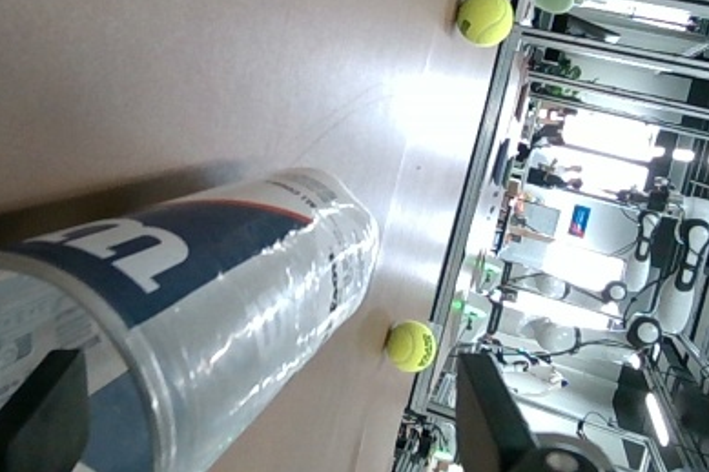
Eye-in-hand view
- How much reach is still needed along the approach axis to get level with the can near (194, 301)?
- approx. 0.2 inches
- I'm trying to aim at the can near (194, 301) — tell me the sideways and up/down shift.
- 0.7 inches to the left, 0.8 inches up
